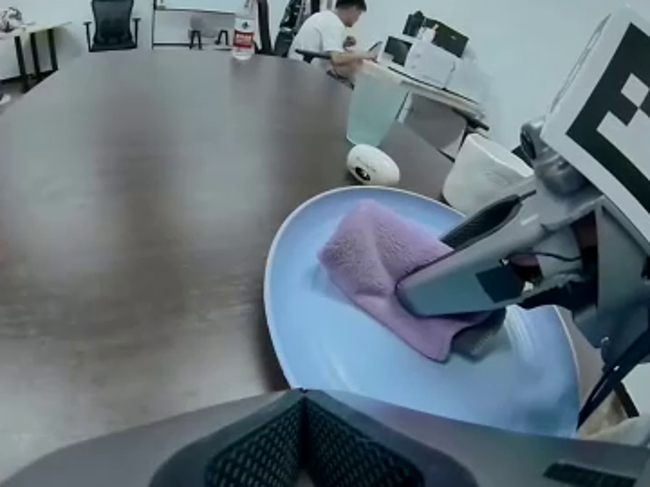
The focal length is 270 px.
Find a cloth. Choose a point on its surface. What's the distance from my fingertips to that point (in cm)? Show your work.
Where the fingertips would meet: pixel (320, 389), depth ≈ 11.0 cm
Cloth: pixel (372, 257), depth ≈ 17.1 cm
Forward = object depth - fingertip depth = 17.1 - 11.0 = 6.1 cm
Right of the fingertips ≈ 3.8 cm
Down from the fingertips ≈ -5.8 cm
Straight-line distance = √(forward² + right² + down²) = √(6.1² + 3.8² + (-5.8)²) = 9.2 cm
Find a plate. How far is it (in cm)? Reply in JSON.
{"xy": [325, 330], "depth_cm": 16.5}
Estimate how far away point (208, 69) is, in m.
0.584
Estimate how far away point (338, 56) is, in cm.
164.9
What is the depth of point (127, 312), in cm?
15.4
